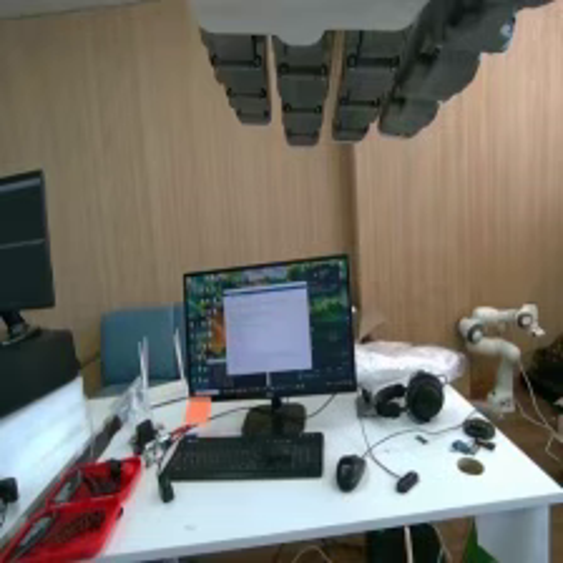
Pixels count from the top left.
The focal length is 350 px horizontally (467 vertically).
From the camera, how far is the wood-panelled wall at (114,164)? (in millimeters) ~2815 mm.
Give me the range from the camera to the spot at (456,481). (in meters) ~0.813 m.
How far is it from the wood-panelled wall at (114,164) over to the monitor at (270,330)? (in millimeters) ~2336 mm.
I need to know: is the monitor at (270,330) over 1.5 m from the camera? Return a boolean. False
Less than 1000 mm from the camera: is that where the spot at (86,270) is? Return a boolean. False
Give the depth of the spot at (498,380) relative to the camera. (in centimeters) ~263.4 cm.
